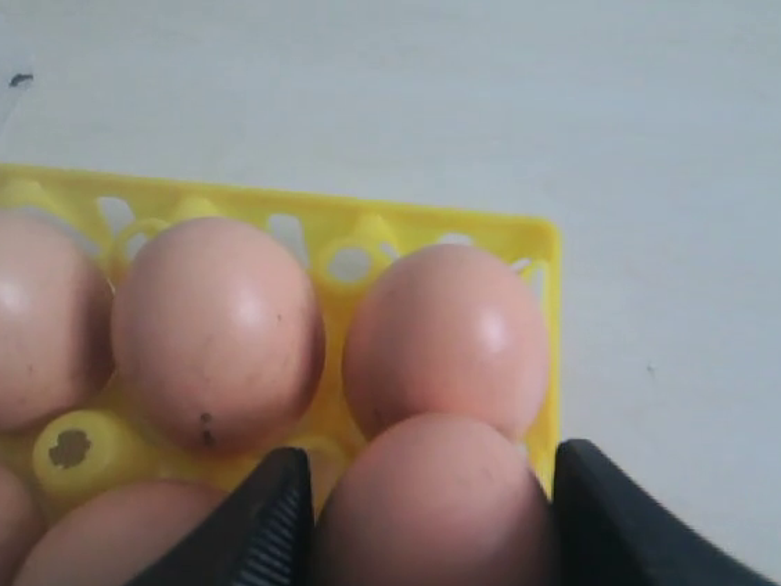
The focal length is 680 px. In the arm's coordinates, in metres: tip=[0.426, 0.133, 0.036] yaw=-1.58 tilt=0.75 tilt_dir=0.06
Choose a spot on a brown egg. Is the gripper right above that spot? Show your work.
Brown egg: at (432, 553)
Where the gripper would land: (430, 496)
Offset right in the image: about 0.001 m
Offset up in the image: about -0.011 m
Image right, in the arm's axes = (cos(yaw), sin(yaw)) = (cos(-1.58), sin(-1.58)) = (-0.009, -1.000)
Image up, in the arm's axes = (-sin(yaw), cos(yaw)) = (1.000, -0.009)
Move = offset right * image right + offset up * image up = 0.001 * (-0.009, -1.000) + (-0.011) * (1.000, -0.009) = (-0.011, -0.001) m
Goal = tip + move = (0.426, 0.133) + (-0.011, -0.001) = (0.415, 0.132) m
Length of the move = sqrt((-0.011)^2 + (-0.001)^2) = 0.011 m
Lined up (within 0.02 m)? 0.011 < 0.02, so yes
